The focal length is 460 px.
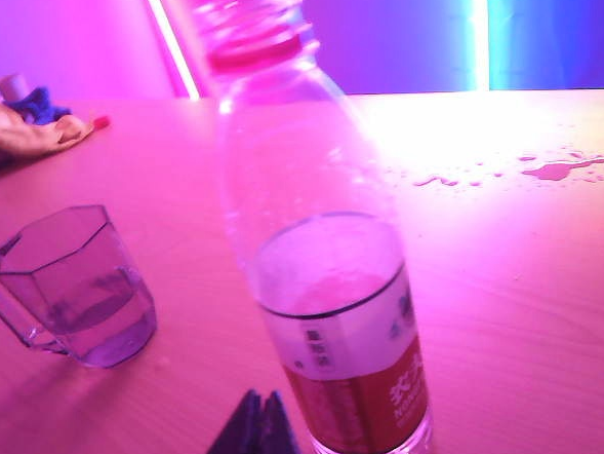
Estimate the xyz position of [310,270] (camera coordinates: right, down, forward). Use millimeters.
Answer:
(3, 15, 163)

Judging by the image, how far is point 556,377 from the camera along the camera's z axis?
0.263 meters

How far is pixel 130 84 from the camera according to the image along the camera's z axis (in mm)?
2171

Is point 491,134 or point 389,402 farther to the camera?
point 491,134

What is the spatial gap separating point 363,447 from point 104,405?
0.670 ft

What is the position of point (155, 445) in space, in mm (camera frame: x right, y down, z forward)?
(-90, 134, 289)

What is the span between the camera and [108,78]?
208.2cm

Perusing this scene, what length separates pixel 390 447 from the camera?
21.1 centimetres

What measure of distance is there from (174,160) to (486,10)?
1.294 metres

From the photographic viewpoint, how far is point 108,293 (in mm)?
330

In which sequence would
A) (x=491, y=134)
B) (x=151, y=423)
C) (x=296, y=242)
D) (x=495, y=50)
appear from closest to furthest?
(x=296, y=242) → (x=151, y=423) → (x=491, y=134) → (x=495, y=50)

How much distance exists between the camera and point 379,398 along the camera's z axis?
194 millimetres

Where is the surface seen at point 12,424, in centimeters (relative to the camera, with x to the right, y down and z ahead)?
(-20.4, 14.0, 33.2)

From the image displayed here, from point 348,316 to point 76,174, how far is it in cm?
68.4

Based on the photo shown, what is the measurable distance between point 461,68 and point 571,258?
149.7 centimetres

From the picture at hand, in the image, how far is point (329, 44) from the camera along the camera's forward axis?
1.861 metres

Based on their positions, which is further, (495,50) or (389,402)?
(495,50)

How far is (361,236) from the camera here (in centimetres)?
16.2

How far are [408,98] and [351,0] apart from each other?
1.242m

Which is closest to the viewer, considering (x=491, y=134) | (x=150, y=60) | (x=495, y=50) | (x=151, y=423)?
(x=151, y=423)

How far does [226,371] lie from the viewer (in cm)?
32.5

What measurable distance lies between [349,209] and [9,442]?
309 mm

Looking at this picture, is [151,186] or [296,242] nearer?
[296,242]
